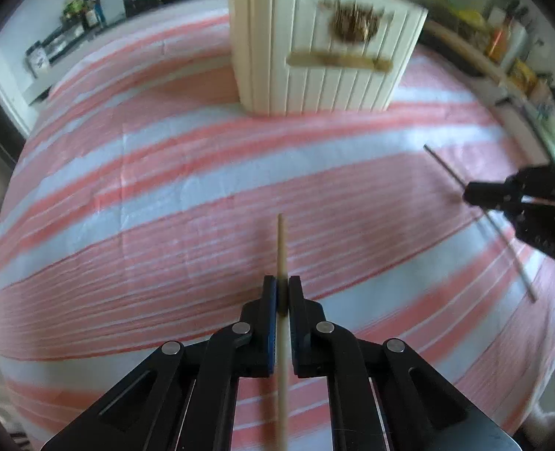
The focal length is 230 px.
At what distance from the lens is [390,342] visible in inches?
2.63

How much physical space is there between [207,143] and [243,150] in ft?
0.107

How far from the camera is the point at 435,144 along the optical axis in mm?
187

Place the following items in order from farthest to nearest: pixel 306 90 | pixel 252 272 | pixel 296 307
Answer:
pixel 306 90
pixel 252 272
pixel 296 307

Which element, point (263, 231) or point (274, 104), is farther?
point (274, 104)

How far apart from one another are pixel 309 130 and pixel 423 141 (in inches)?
4.84

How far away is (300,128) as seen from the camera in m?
0.180

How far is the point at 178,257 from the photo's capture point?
13.4 cm

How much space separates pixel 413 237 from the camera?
14.4 cm

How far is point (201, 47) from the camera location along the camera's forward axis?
254 millimetres

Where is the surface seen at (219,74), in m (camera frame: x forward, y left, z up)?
(0.216, 0.067, 0.174)

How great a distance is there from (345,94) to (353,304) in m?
0.172

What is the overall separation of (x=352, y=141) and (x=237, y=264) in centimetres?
13.6

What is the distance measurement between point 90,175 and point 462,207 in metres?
0.347

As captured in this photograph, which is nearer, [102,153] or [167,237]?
[167,237]

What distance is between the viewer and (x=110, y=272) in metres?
0.127

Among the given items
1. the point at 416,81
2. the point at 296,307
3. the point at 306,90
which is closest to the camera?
the point at 296,307

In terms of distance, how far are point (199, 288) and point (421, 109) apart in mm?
297

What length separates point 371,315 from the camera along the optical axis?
123 millimetres

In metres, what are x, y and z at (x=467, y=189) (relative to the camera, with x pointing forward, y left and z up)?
(0.153, -0.175, 0.033)

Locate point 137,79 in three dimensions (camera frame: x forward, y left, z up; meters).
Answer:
(0.222, 0.195, 0.201)

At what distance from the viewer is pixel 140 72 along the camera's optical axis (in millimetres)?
231

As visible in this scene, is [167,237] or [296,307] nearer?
[296,307]
